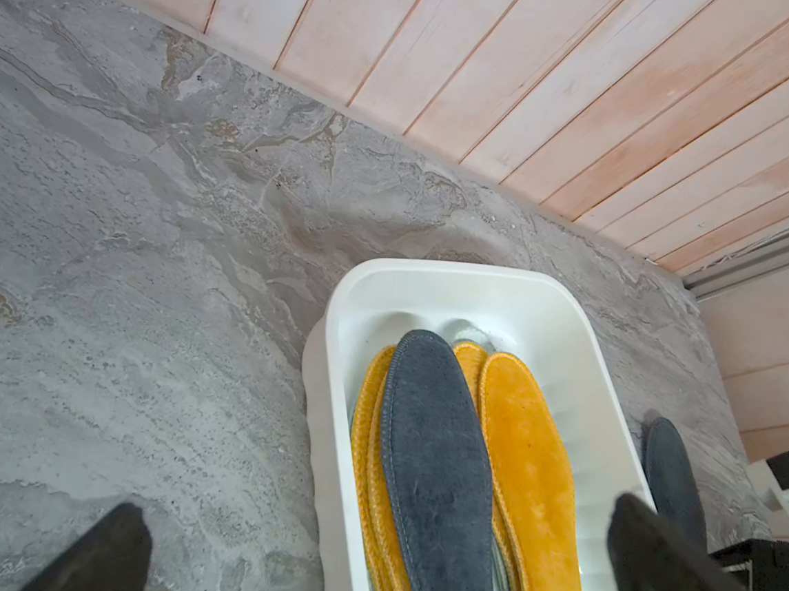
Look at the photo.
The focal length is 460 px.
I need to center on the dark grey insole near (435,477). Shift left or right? right
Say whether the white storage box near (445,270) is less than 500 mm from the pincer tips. Yes
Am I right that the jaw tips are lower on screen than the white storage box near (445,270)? Yes
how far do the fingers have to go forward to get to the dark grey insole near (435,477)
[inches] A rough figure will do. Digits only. 5
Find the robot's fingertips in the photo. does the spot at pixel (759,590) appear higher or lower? Lower
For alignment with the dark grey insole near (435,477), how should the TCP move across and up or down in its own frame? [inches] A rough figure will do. right by 1, then down by 6
